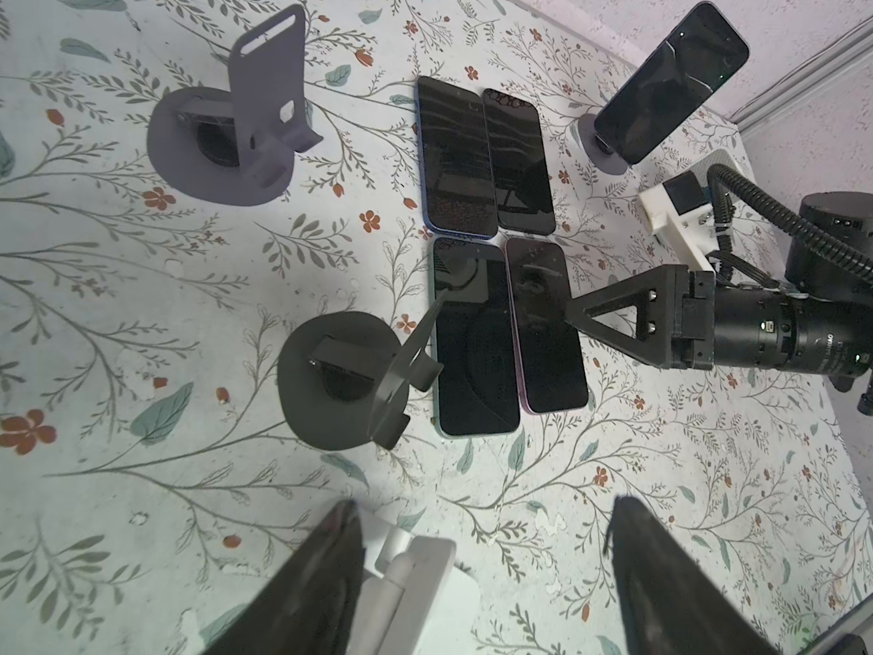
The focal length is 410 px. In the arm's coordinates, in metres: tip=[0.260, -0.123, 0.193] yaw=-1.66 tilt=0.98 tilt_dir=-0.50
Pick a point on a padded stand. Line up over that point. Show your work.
Padded stand: pixel (349, 370)
Going straight down, the gripper lands at: (321, 496)
Offset right in the image ≈ -0.001 m
Offset up in the image ≈ 0.061 m
Image right, in the arm's axes = (cos(yaw), sin(yaw)) = (cos(-1.66), sin(-1.66)) = (-0.089, -0.996)
Image up, in the arm's axes = (-sin(yaw), cos(yaw)) = (0.996, -0.089)
Move = offset right * image right + offset up * image up = -0.001 * (-0.089, -0.996) + 0.061 * (0.996, -0.089) = (0.061, -0.004) m
Target = tip + move = (0.260, -0.123) + (0.061, -0.004) = (0.321, -0.127) m
Distance to move = sqrt(0.061^2 + (-0.004)^2) = 0.061 m
Already lined up (within 0.02 m)? 0.061 >= 0.02, so no
